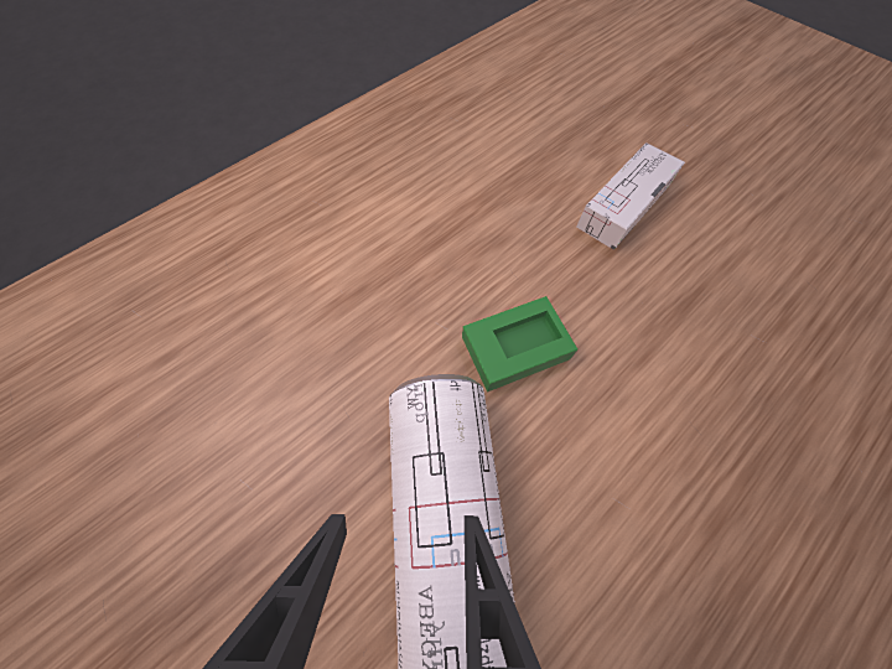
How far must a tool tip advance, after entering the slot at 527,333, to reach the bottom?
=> Approximately 0.8 cm.
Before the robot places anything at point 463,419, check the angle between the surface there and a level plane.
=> Approximately 27°.
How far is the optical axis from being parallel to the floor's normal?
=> Approximately 25°.
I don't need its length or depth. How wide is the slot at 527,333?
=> Approximately 2.1 cm.
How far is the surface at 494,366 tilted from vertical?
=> Approximately 90°.
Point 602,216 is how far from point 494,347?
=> Approximately 12.9 cm.
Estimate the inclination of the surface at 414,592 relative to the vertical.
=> Approximately 51°.
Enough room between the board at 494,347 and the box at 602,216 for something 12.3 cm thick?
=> No.
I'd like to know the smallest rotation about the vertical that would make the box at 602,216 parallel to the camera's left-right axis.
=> Approximately 49°.
